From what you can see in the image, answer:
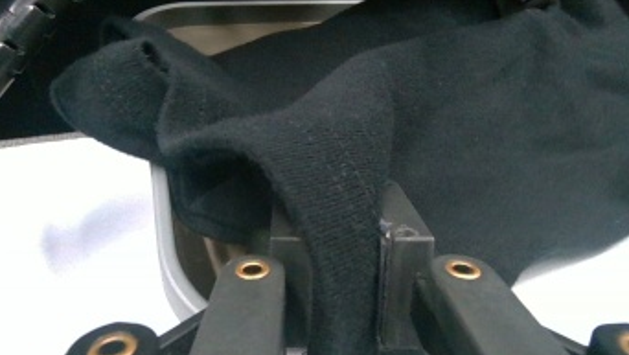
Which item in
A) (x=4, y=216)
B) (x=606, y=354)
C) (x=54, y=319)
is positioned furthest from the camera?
(x=4, y=216)

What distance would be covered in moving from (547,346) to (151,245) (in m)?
0.191

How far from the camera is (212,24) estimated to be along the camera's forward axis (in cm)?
21.8

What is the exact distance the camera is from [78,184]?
225 mm

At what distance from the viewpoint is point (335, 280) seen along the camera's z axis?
0.256 ft

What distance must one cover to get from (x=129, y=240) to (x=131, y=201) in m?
0.028

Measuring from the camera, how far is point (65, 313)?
17.3 cm

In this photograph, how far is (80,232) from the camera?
203 mm

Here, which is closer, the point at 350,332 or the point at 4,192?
the point at 350,332

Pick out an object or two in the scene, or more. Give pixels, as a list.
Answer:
- cloth (499,125)

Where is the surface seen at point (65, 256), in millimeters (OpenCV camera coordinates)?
(-123, 39, 192)

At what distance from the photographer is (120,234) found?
20.6 cm

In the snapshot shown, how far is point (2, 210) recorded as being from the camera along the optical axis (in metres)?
0.204

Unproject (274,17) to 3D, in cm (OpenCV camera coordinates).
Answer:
(-2.3, -9.1, 22.8)

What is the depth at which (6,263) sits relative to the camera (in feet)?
0.604

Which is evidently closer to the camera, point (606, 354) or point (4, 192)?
point (606, 354)

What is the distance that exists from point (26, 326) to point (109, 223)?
61 mm
